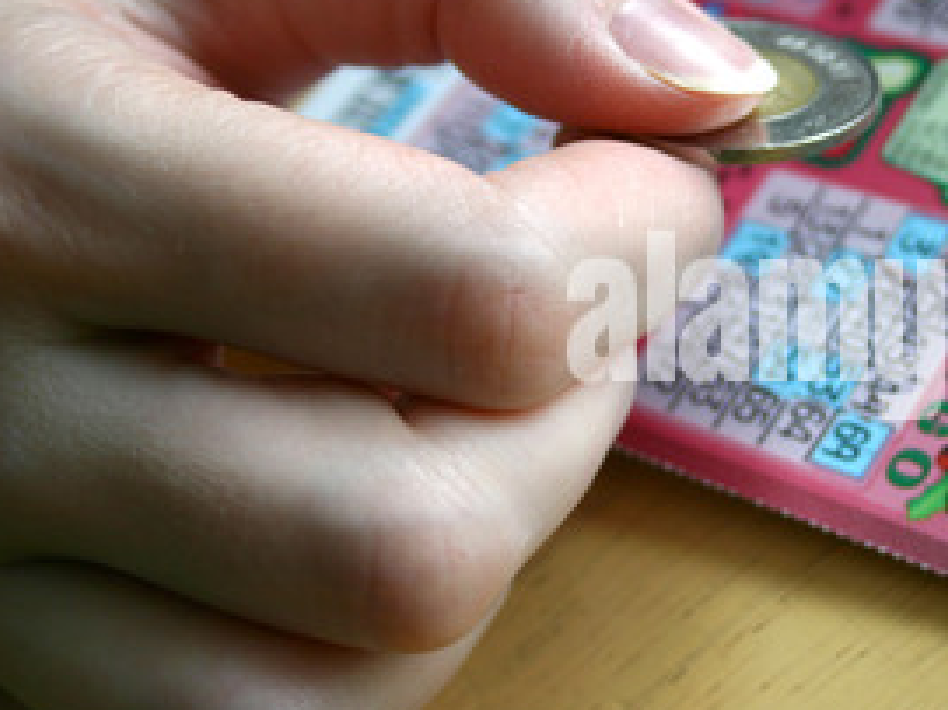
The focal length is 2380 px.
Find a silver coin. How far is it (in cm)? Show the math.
Pixel: (799, 99)
Opposite edges: (711, 152), (862, 57)
Span in the image = √((862 - 711)² + (152 - 57)²) = 178 px
Physical span ≈ 1.7 cm
Depth = focal length · physical span / span in the image = 2380 · 1.7 / 178 = 22.7 cm
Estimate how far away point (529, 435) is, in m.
0.208
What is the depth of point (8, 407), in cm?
20.7
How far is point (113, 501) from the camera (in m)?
0.205
